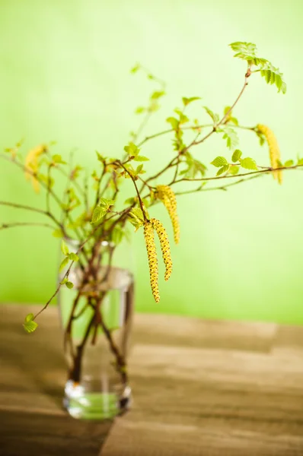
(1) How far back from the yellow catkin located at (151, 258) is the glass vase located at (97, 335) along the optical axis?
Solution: Just about 239 millimetres.
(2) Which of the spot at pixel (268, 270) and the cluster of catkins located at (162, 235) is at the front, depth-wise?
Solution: The cluster of catkins located at (162, 235), I think.
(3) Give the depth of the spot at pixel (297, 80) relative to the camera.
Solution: Around 1099 millimetres.
